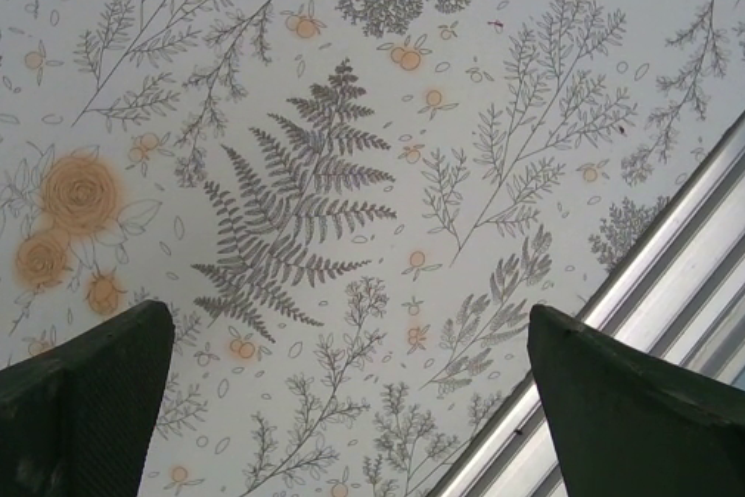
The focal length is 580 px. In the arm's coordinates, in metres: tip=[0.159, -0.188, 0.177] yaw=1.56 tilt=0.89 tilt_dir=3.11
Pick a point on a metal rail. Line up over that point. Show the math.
Metal rail: pixel (674, 270)
Where the gripper would land: (343, 282)
Offset right in the image ≈ 0.186 m
Offset up in the image ≈ 0.005 m
Image right, in the arm's axes = (cos(yaw), sin(yaw)) = (cos(1.56), sin(1.56)) = (0.011, 1.000)
Image up, in the arm's axes = (-sin(yaw), cos(yaw)) = (-1.000, 0.011)
Move = offset right × image right + offset up × image up = 0.186 × (0.011, 1.000) + 0.005 × (-1.000, 0.011) = (-0.003, 0.186) m
Target = tip + move = (0.159, -0.188) + (-0.003, 0.186) = (0.156, -0.002) m
Length of the move = √((-0.003)² + 0.186²) = 0.186 m
Lined up before the move (within 0.02 m)? 0.186 ≥ 0.02, so no
